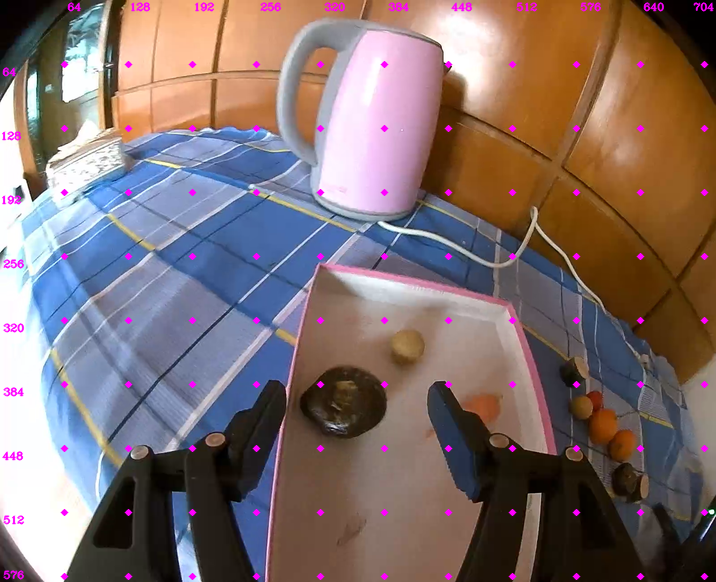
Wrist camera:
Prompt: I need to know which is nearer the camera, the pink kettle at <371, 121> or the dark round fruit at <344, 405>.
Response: dark round fruit

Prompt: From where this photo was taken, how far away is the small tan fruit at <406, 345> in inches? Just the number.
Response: 7.7

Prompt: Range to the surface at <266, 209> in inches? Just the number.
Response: 12.3

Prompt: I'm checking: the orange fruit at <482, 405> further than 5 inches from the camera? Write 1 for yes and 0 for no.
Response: 1

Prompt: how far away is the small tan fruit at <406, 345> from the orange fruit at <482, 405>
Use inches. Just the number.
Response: 2.9

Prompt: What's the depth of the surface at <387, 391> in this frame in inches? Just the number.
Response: 7.5

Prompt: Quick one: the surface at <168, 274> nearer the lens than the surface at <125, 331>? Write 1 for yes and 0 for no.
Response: 0

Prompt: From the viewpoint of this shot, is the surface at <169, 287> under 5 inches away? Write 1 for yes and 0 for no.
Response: 0

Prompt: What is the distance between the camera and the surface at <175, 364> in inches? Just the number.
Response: 6.5

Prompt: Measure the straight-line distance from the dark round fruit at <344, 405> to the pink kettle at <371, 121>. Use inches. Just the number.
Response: 10.7

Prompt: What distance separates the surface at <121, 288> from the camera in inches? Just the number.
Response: 7.7

